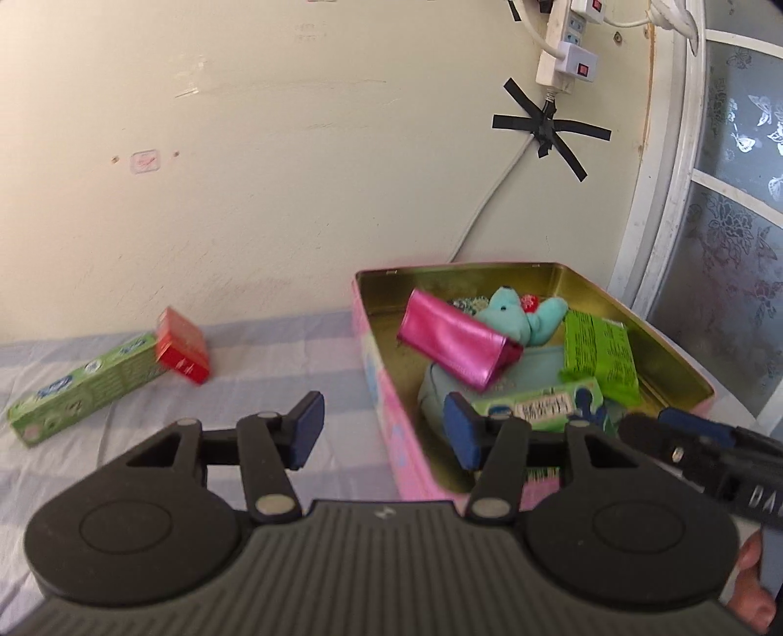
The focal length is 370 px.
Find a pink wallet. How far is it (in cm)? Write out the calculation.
Pixel: (458, 350)
Edges: (441, 367), (471, 315)
Size in pixels = √((471 − 441)² + (367 − 315)²) = 60 px
Physical size ≈ 5.1 cm
Distance = focal length × physical size ÷ size in pixels = 370 × 5.1 ÷ 60 = 31.4 cm
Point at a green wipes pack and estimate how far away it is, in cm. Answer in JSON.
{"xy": [600, 360], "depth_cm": 29.1}
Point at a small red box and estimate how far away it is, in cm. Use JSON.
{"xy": [182, 351], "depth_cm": 31.4}
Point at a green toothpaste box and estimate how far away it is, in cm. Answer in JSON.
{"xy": [88, 382], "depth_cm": 26.9}
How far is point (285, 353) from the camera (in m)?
0.389
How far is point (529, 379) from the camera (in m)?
0.303
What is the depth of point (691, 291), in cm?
48.7
